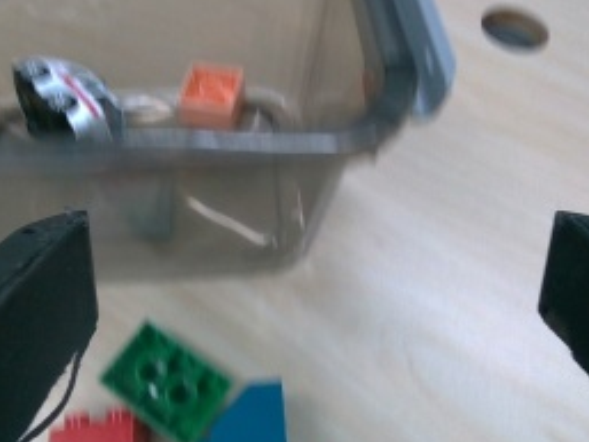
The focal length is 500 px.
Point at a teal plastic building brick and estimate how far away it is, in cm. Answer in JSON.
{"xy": [173, 388], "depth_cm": 20.6}
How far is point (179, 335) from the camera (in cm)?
23.8
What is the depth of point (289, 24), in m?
0.279
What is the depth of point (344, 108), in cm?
20.3
